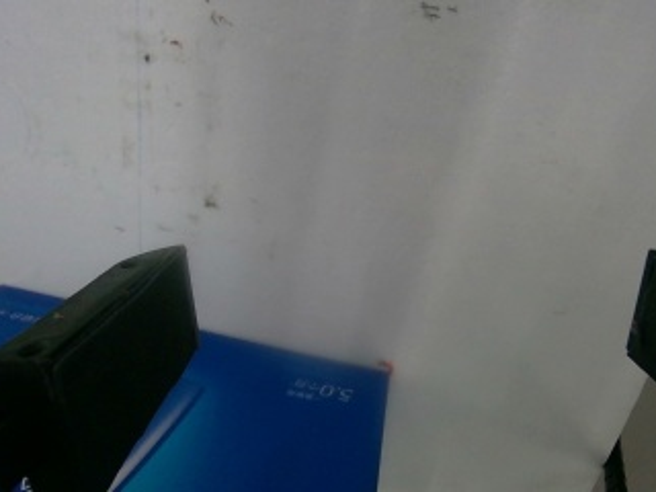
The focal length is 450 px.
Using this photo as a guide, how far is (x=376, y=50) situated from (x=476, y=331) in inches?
6.06

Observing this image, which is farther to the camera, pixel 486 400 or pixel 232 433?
pixel 486 400

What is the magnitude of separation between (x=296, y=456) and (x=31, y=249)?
0.200 metres

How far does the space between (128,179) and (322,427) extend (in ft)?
0.540

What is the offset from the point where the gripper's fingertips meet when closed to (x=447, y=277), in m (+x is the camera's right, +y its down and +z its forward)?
(0.044, 0.009, 0.120)

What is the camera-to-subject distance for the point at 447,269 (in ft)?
0.757

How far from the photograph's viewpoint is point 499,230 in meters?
0.219

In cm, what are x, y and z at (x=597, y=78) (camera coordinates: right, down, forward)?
(12.1, -7.5, 18.8)

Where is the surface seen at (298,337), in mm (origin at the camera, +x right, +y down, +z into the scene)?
(-17, 53, 262)

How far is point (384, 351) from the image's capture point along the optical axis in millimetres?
255

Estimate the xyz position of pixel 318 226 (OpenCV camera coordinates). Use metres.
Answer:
(-0.004, -0.010, 0.237)

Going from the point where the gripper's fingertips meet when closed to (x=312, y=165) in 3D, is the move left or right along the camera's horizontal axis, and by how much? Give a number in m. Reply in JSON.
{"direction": "left", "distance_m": 0.027}

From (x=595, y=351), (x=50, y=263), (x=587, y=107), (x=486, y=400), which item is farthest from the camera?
(x=50, y=263)

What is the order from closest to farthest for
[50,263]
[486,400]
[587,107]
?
[587,107] → [486,400] → [50,263]

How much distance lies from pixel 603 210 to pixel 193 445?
218 mm

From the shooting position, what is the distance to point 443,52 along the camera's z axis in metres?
0.197

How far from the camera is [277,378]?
0.241 m

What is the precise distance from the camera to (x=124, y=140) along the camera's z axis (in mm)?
241

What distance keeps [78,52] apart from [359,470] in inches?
9.43

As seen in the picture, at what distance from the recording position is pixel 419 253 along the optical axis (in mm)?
231

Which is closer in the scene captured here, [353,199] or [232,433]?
[232,433]

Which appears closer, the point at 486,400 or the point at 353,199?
the point at 353,199

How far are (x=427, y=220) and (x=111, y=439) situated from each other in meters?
0.180

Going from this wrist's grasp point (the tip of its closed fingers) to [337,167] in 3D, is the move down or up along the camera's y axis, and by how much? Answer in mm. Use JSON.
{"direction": "up", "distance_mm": 47}

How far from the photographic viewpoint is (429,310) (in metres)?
0.241

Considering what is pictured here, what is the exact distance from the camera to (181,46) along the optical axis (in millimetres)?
219

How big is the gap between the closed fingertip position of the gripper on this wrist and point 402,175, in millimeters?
117
